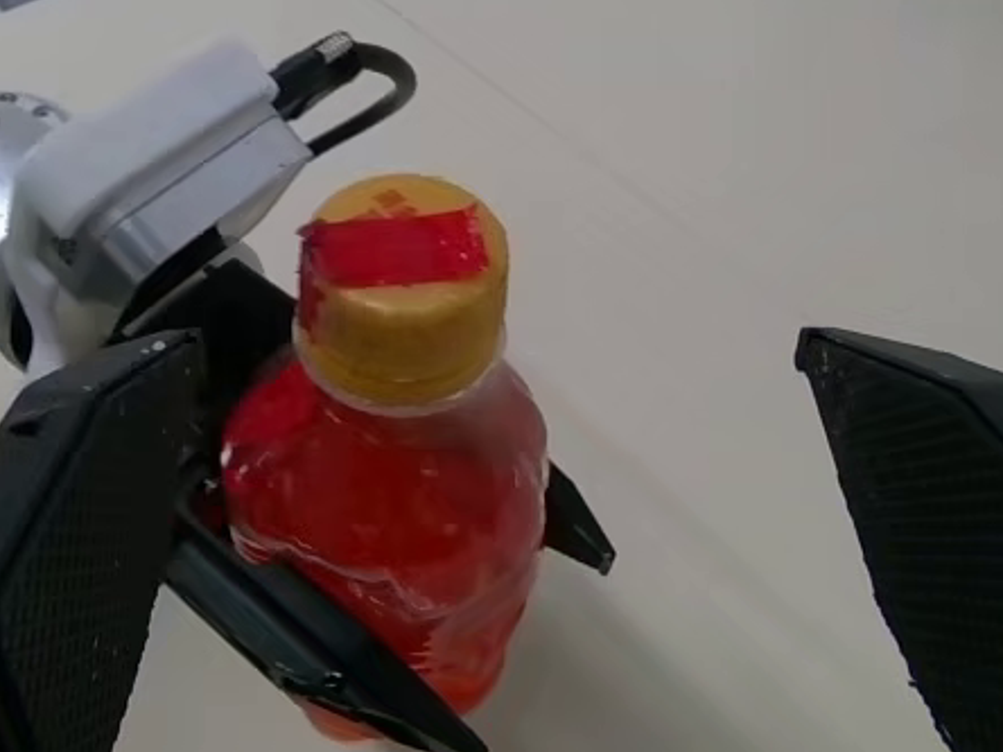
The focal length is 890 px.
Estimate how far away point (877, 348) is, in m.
0.091
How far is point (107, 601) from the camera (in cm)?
7.6
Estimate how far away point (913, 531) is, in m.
0.081
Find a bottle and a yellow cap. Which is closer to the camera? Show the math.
Bottle: at (382, 461), depth: about 14.3 cm
Yellow cap: at (391, 344), depth: about 12.2 cm
Depths: 12.2 < 14.3
Answer: yellow cap
